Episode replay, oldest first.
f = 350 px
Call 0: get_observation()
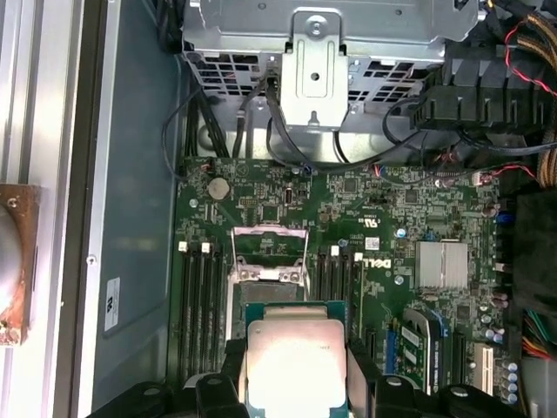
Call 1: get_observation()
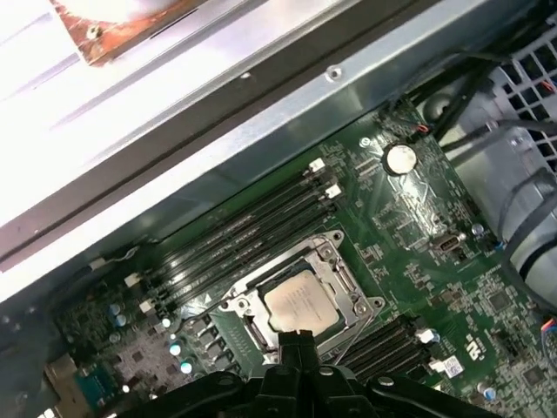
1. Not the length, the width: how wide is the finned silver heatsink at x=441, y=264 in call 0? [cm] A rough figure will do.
5 centimeters
